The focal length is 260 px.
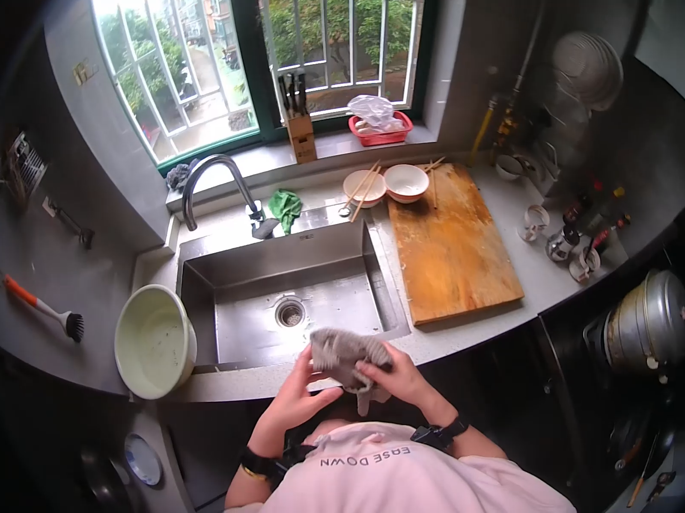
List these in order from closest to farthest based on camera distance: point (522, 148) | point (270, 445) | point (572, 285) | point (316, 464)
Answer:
point (316, 464), point (270, 445), point (572, 285), point (522, 148)

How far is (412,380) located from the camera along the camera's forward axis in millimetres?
339

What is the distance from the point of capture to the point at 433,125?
0.79 meters

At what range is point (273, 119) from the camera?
31.15 inches

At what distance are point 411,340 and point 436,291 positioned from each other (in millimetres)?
137

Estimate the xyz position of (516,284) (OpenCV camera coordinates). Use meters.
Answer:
(0.467, 0.081, 0.596)

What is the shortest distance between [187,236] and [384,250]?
689 millimetres

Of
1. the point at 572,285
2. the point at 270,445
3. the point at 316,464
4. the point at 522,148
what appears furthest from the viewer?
the point at 522,148

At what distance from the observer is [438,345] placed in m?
0.59

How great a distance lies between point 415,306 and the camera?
60.4 cm

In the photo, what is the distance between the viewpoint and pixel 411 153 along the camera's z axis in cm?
82.2

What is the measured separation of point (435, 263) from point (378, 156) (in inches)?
15.86

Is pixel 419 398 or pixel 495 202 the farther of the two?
pixel 495 202

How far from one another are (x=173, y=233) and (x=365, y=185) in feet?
2.27

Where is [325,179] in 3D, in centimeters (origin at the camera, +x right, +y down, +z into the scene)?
(-5.9, -25.8, 86.0)

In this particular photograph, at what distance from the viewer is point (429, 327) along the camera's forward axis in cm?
61.3

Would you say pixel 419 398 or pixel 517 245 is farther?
pixel 517 245

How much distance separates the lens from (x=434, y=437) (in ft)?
0.98

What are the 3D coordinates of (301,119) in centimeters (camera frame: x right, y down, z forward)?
(-12.0, -37.2, 64.6)

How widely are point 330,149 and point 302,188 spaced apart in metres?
0.30

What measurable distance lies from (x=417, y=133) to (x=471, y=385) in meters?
1.22

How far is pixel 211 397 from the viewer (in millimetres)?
558

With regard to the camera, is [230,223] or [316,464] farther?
[230,223]
